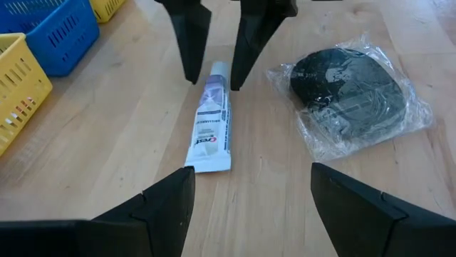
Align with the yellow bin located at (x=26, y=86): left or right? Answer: left
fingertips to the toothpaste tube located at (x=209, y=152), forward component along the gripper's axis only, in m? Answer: 0.053 m
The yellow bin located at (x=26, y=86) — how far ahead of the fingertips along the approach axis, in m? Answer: 0.124 m
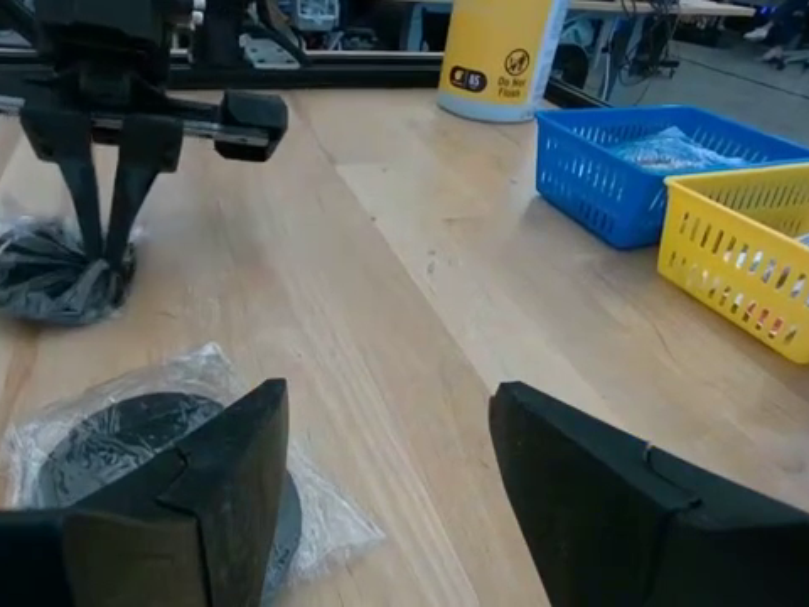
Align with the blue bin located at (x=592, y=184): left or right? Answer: right
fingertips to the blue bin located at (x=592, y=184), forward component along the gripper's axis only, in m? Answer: 0.260 m
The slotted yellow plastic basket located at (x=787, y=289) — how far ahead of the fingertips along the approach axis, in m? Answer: 0.145 m
